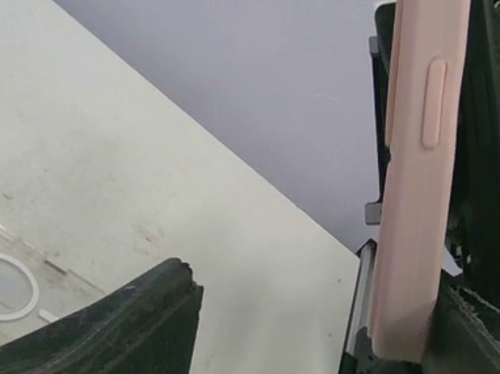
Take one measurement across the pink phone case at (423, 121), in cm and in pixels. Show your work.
Physical size ~ 1.4 cm
Endpoints: (386, 118), (455, 124)
Size in the image = sqrt((455 - 386)**2 + (124 - 118)**2) = 69 px
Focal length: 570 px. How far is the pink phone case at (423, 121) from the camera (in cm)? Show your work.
Depth = focal length * physical size / size in the image = 570 * 1.4 / 69 = 11.6 cm
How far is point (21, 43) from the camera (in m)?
0.580
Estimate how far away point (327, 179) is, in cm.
78.8
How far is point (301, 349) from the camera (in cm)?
53.4
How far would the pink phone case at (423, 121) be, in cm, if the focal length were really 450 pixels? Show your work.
Depth = focal length * physical size / size in the image = 450 * 1.4 / 69 = 9.1 cm
